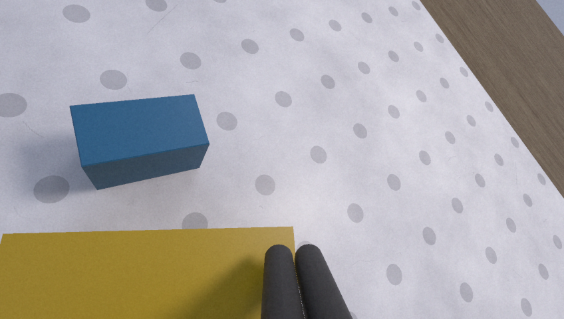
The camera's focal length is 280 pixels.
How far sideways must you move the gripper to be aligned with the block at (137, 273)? Left 65 millimeters.
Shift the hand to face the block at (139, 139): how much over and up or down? Left 79 millimeters / up 56 millimeters.
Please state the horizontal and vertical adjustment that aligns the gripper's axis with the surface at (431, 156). Right 162 millimeters / up 42 millimeters.
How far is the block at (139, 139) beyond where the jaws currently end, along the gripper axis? ~24 millimeters.
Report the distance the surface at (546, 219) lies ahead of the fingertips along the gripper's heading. ~205 millimeters.
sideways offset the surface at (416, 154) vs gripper Right 141 millimeters.
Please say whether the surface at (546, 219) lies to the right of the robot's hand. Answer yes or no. Yes.
